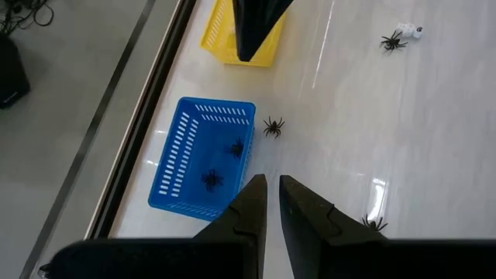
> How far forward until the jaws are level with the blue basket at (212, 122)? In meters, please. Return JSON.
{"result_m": 0.275}
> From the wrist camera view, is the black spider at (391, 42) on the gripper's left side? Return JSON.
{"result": false}
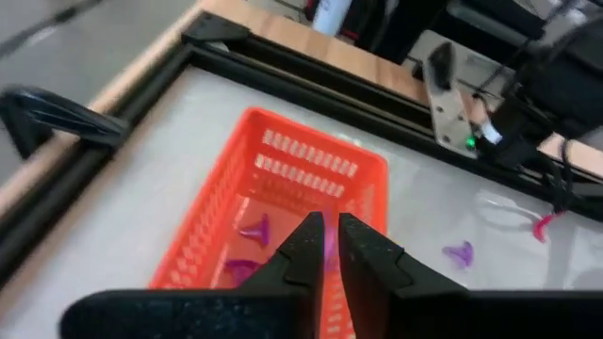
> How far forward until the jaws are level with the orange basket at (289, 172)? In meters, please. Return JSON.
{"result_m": 0.141}
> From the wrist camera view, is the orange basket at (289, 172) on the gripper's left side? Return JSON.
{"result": true}
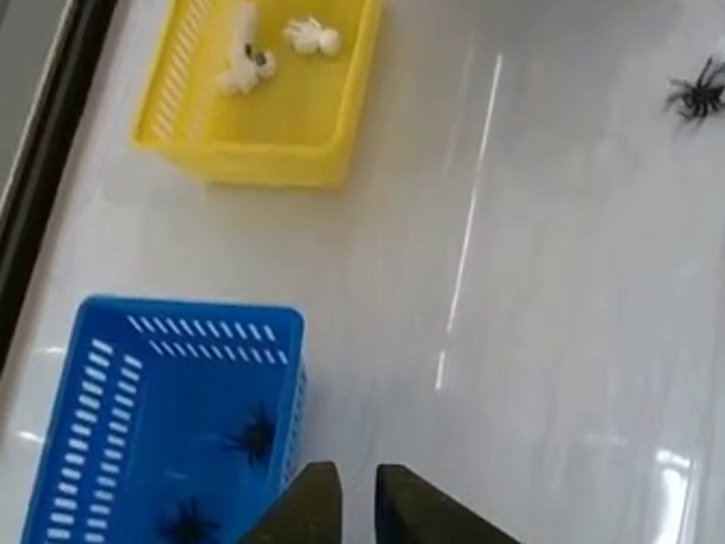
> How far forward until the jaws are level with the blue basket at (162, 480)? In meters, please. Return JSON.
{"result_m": 0.220}
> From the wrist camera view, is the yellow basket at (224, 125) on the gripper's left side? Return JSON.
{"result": true}
